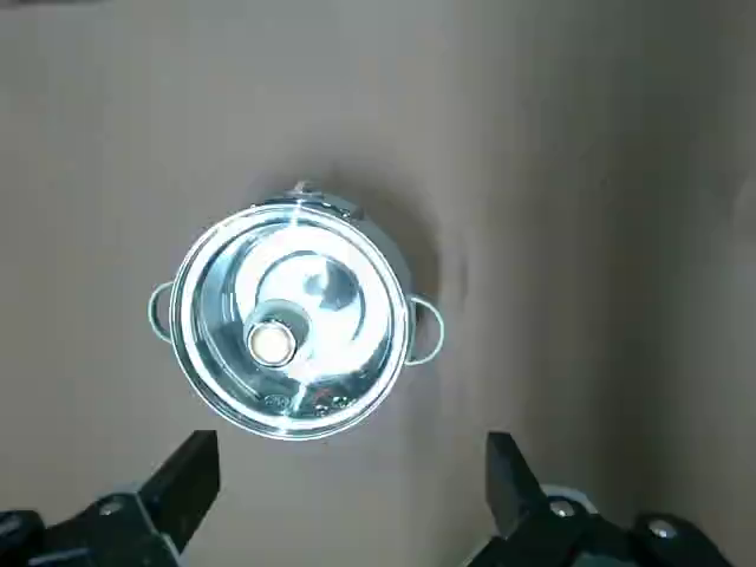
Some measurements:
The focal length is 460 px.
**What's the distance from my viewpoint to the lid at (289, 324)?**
approx. 41.6 centimeters

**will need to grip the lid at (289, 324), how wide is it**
approx. 24.6 centimeters

